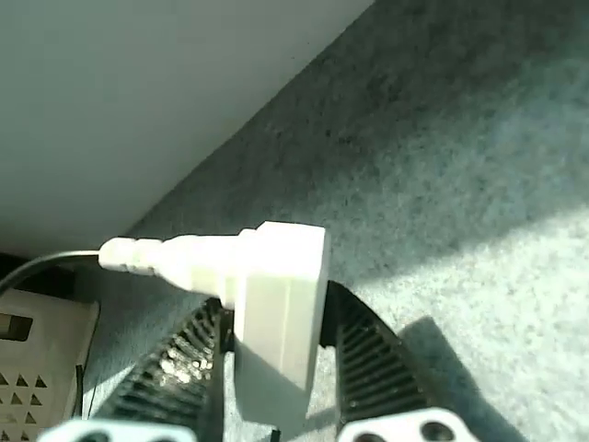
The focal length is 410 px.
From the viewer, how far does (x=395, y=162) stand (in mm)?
154

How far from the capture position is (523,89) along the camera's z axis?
122 mm

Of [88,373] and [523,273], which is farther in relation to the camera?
[88,373]

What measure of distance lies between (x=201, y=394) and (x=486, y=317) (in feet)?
0.250

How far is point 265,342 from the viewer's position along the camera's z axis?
0.109m

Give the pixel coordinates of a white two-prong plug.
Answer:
(281,277)

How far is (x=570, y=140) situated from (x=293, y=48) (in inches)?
6.18

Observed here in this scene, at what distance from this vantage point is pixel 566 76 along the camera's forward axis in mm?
113

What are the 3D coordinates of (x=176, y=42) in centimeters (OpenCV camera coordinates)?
(-6.9, -9.6, 22.5)

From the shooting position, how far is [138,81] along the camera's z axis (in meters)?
0.249

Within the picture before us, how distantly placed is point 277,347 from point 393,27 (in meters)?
0.141

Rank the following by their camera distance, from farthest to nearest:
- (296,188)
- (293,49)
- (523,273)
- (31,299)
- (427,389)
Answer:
(31,299) > (293,49) > (296,188) > (523,273) > (427,389)

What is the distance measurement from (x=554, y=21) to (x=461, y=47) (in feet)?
0.100

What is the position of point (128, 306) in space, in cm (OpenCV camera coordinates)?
(-15.3, 7.4, 36.1)

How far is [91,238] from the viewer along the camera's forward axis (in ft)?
1.412

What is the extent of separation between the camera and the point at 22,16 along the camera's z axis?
211mm

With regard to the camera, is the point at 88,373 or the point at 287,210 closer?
the point at 287,210

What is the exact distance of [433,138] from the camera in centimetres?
14.3
